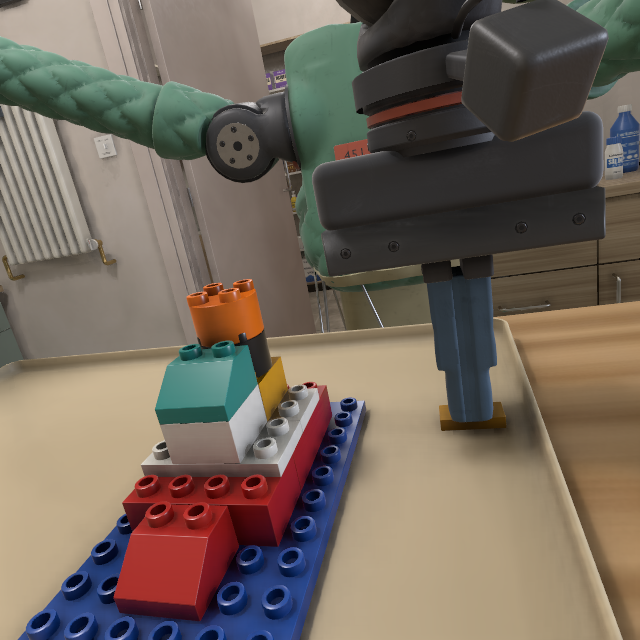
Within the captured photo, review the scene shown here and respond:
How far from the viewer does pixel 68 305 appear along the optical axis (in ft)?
7.072

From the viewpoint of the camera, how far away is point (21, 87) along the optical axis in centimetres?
80.3

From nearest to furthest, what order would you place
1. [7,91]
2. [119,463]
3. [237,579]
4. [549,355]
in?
[237,579]
[119,463]
[549,355]
[7,91]

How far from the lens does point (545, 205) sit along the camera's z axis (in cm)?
18.2

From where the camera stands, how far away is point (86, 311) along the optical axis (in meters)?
2.149

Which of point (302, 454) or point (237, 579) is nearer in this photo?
point (237, 579)

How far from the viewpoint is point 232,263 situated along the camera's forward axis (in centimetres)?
219.6

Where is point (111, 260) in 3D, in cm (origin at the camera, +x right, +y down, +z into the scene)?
(-89.1, -25.4, 200.8)

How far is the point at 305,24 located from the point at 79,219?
280.1 centimetres

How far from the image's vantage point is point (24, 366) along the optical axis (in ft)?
1.559

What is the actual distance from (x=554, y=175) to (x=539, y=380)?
0.143m

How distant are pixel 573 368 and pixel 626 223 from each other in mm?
1214

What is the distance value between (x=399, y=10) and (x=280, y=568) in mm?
198

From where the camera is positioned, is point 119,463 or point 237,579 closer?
point 237,579

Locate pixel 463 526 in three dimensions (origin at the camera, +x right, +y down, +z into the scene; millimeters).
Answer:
(54, 78, 178)

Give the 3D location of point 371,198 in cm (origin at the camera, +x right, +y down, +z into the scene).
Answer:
(2.1, -5.0, 19.3)

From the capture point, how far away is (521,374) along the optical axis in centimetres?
25.8

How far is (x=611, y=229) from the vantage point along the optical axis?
1.270 meters

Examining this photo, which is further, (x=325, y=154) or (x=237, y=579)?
(x=325, y=154)

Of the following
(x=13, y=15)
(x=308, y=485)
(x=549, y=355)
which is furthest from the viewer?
(x=13, y=15)

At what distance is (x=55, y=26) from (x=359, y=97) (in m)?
2.123

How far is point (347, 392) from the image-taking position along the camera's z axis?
0.302 m

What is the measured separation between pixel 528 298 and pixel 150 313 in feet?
5.060
